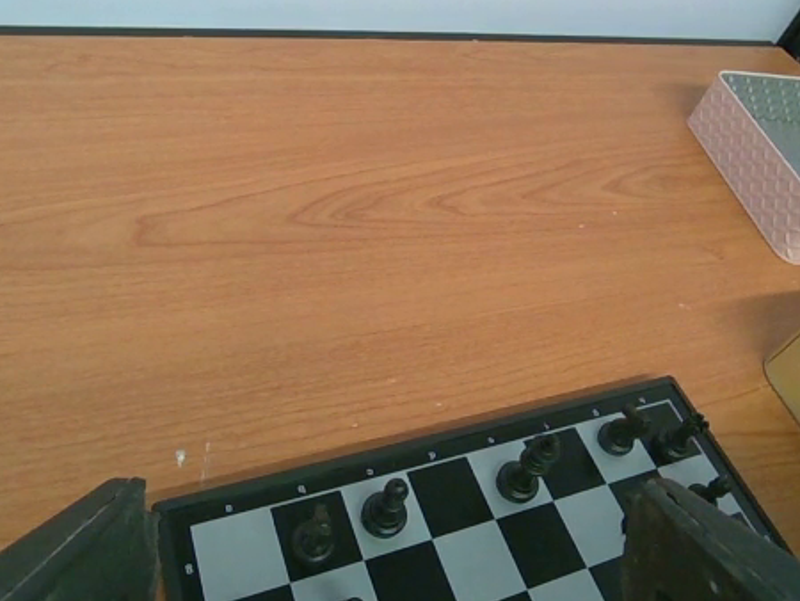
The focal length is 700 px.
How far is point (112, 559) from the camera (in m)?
0.070
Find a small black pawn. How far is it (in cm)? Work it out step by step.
Position in the image: (520, 475)
Edges: (502, 495), (558, 446)
Span in the image = √((558 − 502)² + (495 − 446)²) = 74 px
Real span ≈ 3.4 cm
Depth = focal length × real span ÷ span in the image = 700 × 3.4 ÷ 74 = 32.2 cm
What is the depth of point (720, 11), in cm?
75.0
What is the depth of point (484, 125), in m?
0.536
